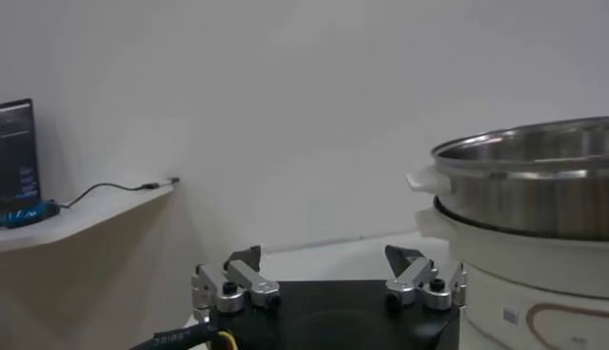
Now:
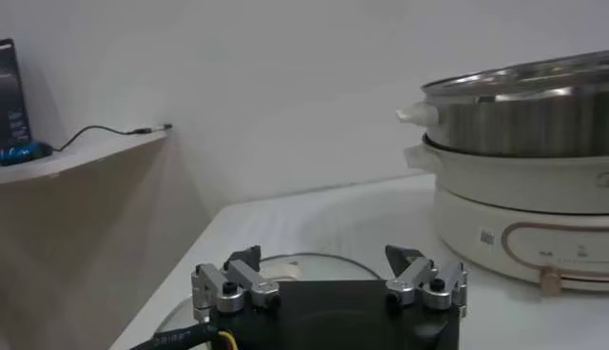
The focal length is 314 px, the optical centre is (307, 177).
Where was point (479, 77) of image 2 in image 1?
[487, 137]
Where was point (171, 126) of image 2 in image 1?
[178, 180]
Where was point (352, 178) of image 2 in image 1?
[360, 231]
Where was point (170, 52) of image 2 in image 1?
[180, 110]
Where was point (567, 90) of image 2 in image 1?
[582, 173]
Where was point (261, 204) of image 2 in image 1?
[267, 260]
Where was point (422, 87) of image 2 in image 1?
[432, 152]
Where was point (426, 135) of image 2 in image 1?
[437, 198]
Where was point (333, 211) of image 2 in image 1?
[342, 270]
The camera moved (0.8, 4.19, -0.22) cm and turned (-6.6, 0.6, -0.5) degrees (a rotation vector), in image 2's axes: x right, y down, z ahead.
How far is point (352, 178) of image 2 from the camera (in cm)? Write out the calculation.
Match in image 1: (360, 231)
Lens distortion: small
With the camera's turn undone = (360, 231) rotated by (6.6, -0.6, 0.5) degrees = (356, 195)
Parallax in y = 195 − 178 = 17 px
Pixels from centre = 195 − 177 = 18 px
Depth = (focal length × move down − pixels from centre × move ahead) / parallax = (314 × 4.19 − 18 × (-0.22)) / 17 = (1315.66 − (-3.96)) / 17 = 1319.62 / 17 = 77.6 cm
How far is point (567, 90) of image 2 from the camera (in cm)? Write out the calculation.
Match in image 1: (582, 173)
Lens distortion: small
With the camera's turn undone = (582, 173) rotated by (6.6, -0.6, 0.5) degrees = (578, 139)
Parallax in y = 139 − 90 = 49 px
Pixels from centre = 139 − 177 = -38 px
Depth = (focal length × move down − pixels from centre × move ahead) / parallax = (314 × 4.19 − (-38) × (-0.22)) / 49 = (1315.66 − 8.36) / 49 = 1307.3 / 49 = 26.7 cm
